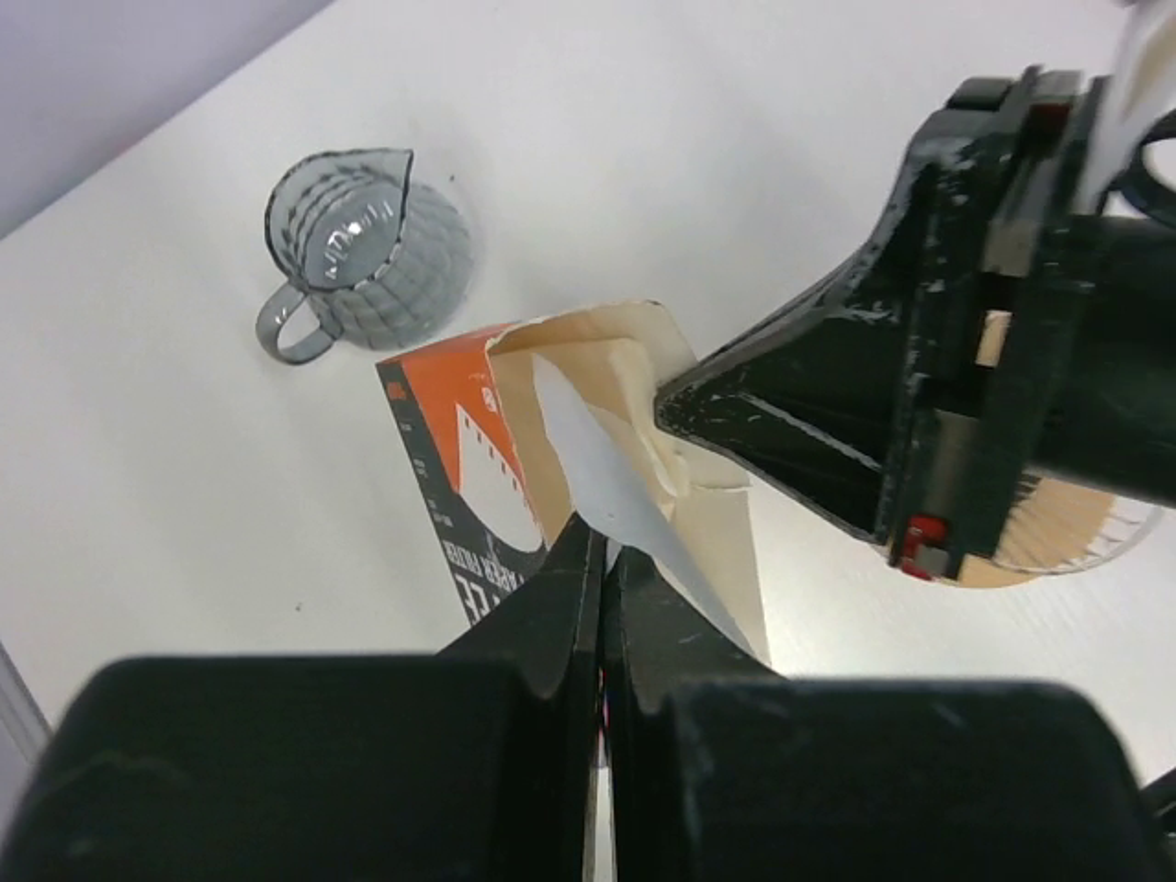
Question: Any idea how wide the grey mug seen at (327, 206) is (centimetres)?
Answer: 11.5 centimetres

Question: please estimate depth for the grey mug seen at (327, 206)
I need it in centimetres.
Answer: 44.0 centimetres

